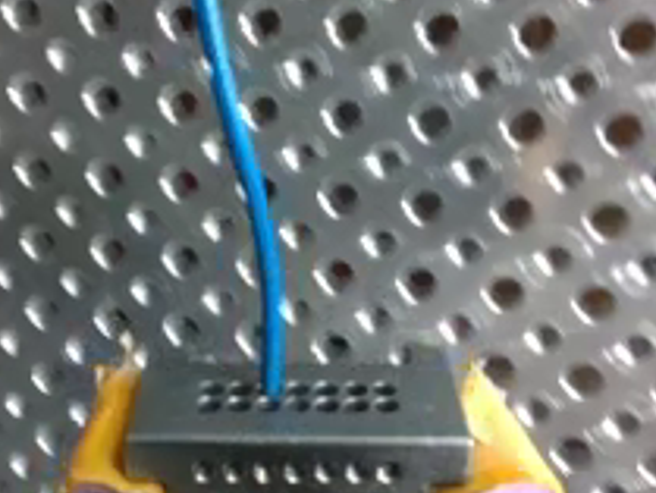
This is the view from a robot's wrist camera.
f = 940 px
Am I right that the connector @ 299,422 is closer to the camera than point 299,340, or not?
yes
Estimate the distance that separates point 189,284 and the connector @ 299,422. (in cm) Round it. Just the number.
13
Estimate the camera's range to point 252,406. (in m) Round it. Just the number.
0.12
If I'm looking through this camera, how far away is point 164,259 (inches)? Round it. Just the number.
9
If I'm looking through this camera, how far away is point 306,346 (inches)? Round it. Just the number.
9
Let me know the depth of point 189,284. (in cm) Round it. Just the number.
24
